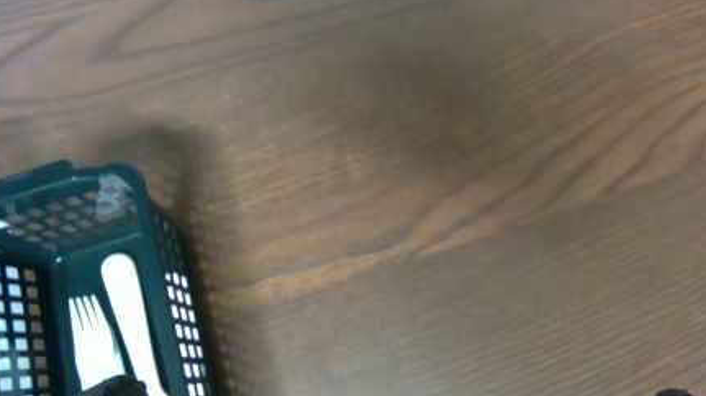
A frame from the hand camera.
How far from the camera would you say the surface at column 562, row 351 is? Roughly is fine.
34cm.
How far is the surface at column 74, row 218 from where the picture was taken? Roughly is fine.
36cm.
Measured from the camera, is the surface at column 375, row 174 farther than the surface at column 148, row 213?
Yes.
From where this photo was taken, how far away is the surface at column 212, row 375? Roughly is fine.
37cm.
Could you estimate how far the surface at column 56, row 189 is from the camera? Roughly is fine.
33cm.
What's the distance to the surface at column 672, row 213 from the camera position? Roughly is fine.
36cm.
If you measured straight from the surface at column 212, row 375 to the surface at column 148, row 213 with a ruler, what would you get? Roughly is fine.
12cm.
